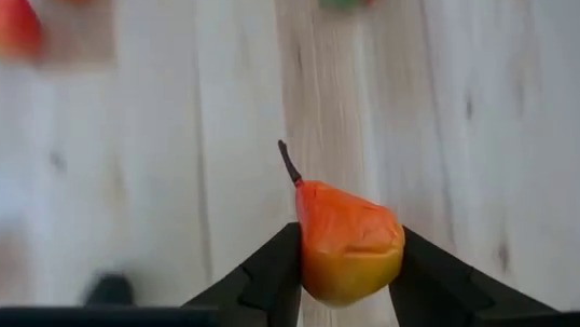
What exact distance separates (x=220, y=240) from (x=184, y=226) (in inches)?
0.78

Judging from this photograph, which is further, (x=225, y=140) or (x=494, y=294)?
(x=225, y=140)

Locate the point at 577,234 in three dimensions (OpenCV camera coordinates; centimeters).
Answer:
(14.3, 3.5, 16.3)

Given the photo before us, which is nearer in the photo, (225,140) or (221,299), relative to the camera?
(221,299)

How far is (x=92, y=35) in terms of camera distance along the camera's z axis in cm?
19.8

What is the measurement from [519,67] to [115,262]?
23.1 centimetres

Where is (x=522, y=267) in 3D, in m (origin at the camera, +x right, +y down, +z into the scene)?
(0.115, 0.051, 0.164)

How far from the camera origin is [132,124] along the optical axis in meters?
0.191

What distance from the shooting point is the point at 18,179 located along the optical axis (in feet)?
0.637

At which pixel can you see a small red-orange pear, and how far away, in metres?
(346, 244), 0.082 metres

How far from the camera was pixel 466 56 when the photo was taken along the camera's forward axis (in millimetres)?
177

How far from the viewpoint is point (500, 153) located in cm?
17.1

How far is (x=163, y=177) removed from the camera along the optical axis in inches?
7.35

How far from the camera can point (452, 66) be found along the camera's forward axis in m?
0.177

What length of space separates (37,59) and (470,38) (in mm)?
231

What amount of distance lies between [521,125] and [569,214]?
0.050 meters

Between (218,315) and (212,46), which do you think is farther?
(212,46)

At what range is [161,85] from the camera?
0.629 feet
